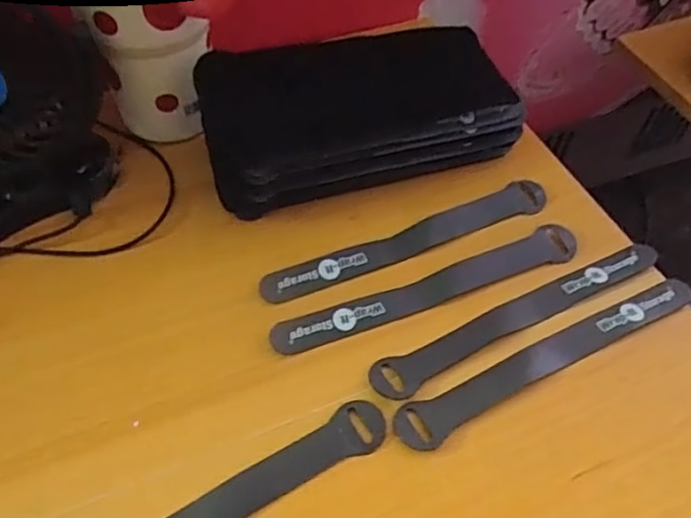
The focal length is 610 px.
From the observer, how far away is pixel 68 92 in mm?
337

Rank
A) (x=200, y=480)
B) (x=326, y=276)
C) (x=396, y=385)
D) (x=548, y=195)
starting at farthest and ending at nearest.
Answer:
1. (x=548, y=195)
2. (x=326, y=276)
3. (x=396, y=385)
4. (x=200, y=480)

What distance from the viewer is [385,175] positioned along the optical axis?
40.5 cm

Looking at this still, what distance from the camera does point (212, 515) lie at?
0.280 meters

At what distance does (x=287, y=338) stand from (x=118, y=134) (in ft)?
0.659

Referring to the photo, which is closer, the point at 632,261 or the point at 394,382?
the point at 394,382

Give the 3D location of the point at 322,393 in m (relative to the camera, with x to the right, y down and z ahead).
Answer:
(-0.012, 0.070, 0.316)

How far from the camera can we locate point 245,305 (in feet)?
1.141

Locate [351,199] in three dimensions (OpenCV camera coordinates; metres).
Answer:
(0.004, -0.040, 0.402)

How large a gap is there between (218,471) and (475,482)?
123 mm

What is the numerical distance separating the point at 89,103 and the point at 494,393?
0.281 meters

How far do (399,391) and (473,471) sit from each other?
0.053m

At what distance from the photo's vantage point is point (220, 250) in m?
0.371

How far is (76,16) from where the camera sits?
0.328 metres

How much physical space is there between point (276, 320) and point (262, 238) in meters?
0.060

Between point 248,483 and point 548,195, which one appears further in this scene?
point 548,195

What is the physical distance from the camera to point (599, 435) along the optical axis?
0.305 meters

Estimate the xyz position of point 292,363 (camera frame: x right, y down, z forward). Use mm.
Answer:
(-29, 56, 327)

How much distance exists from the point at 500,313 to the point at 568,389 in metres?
0.055

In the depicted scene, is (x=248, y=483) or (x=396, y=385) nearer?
(x=248, y=483)

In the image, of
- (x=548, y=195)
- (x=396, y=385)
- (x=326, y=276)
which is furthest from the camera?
(x=548, y=195)

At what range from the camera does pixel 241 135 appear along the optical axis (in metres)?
0.368

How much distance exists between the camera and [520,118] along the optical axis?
40.6cm
